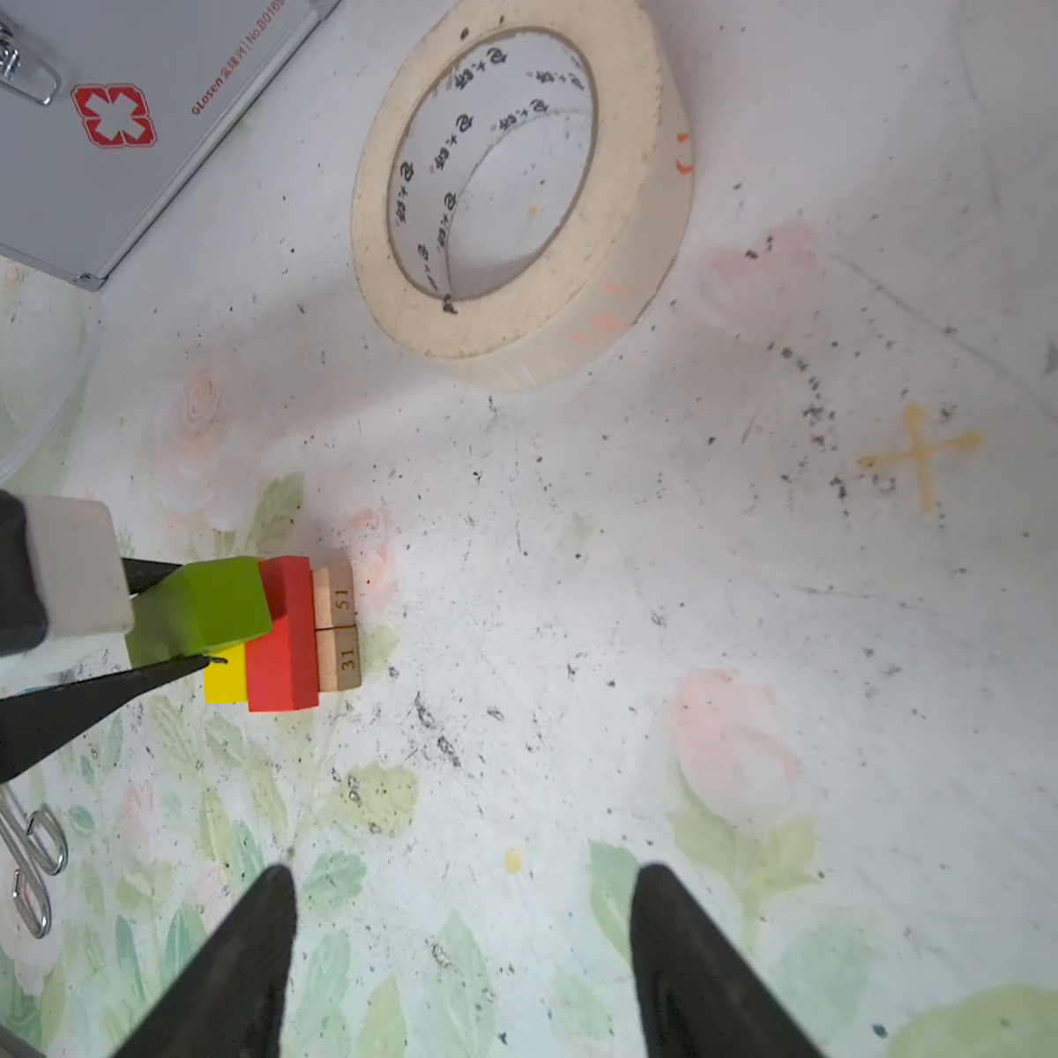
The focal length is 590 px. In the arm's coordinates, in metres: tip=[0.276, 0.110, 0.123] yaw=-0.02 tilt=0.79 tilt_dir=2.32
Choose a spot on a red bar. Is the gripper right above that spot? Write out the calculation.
Red bar: pixel (283, 659)
Spot straight below the gripper: (665, 750)
Offset right in the picture ~ -0.145 m
Offset up in the picture ~ 0.023 m
Picture right, in the arm's axes = (cos(yaw), sin(yaw)) = (cos(-0.02), sin(-0.02)) = (1.000, -0.020)
Picture up, in the arm's axes = (-sin(yaw), cos(yaw)) = (0.020, 1.000)
Move = offset right * picture right + offset up * picture up = -0.145 * (1.000, -0.020) + 0.023 * (0.020, 1.000) = (-0.145, 0.026) m
New position = tip + move = (0.276, 0.110) + (-0.145, 0.026) = (0.131, 0.136) m
Length of the move = sqrt((-0.145)**2 + 0.026**2) = 0.147 m
Lined up (within 0.02 m)? 0.147 >= 0.02, so no
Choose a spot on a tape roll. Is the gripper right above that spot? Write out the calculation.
Tape roll: pixel (521, 182)
Spot straight below the gripper: (665, 750)
Offset right in the picture ~ -0.048 m
Offset up in the picture ~ 0.193 m
Picture right, in the arm's axes = (cos(yaw), sin(yaw)) = (cos(-0.02), sin(-0.02)) = (1.000, -0.020)
Picture up, in the arm's axes = (-sin(yaw), cos(yaw)) = (0.020, 1.000)
Move = offset right * picture right + offset up * picture up = -0.048 * (1.000, -0.020) + 0.193 * (0.020, 1.000) = (-0.044, 0.194) m
New position = tip + move = (0.276, 0.110) + (-0.044, 0.194) = (0.232, 0.304) m
Length of the move = sqrt((-0.044)**2 + 0.194**2) = 0.199 m
Lined up (within 0.02 m)? 0.199 >= 0.02, so no
